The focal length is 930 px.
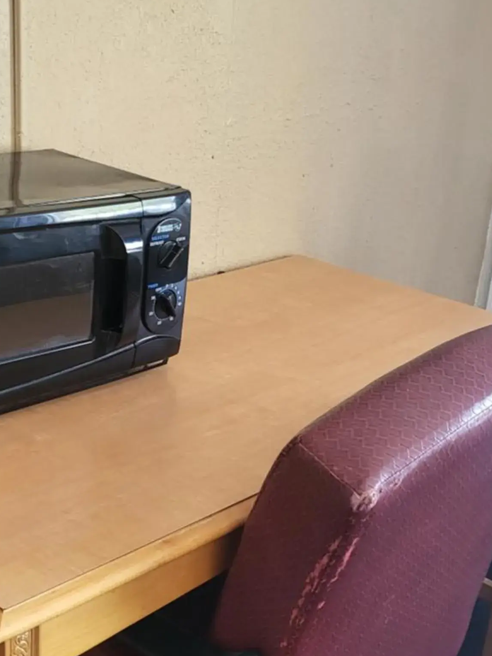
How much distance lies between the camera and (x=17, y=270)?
1090 mm

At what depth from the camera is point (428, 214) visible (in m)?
2.30

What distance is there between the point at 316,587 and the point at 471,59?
1703 mm

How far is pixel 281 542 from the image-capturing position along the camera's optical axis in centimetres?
85

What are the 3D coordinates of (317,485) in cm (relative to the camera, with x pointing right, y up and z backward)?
(6, -14, -80)

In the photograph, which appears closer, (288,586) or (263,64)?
(288,586)

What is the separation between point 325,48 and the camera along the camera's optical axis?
6.16 feet

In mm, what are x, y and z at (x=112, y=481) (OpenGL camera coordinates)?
(-148, -170, -1012)

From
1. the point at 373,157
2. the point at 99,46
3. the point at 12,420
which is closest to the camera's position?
the point at 12,420

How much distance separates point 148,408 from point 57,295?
0.19 meters

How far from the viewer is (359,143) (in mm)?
2040

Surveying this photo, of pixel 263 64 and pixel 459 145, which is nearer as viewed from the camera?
pixel 263 64

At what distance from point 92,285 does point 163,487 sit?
0.31 m

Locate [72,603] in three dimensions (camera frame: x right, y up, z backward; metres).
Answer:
(-0.16, -0.25, -0.82)

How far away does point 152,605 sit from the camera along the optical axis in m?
0.94

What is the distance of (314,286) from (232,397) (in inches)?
22.1

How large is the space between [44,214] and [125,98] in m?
0.51

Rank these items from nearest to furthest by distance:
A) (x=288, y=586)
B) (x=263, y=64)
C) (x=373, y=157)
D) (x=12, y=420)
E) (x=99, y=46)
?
(x=288, y=586)
(x=12, y=420)
(x=99, y=46)
(x=263, y=64)
(x=373, y=157)

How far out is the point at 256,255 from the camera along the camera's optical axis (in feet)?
6.21

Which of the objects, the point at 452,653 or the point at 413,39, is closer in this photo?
the point at 452,653

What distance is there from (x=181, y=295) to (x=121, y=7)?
507 millimetres

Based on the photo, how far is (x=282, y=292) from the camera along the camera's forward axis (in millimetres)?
1716

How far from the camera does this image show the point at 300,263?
1913 mm
